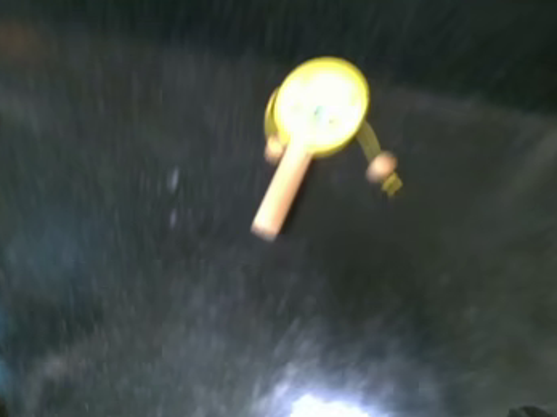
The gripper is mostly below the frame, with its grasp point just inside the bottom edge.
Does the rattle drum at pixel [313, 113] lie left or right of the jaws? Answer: Right.
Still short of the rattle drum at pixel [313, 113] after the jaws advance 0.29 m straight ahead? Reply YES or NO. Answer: NO.
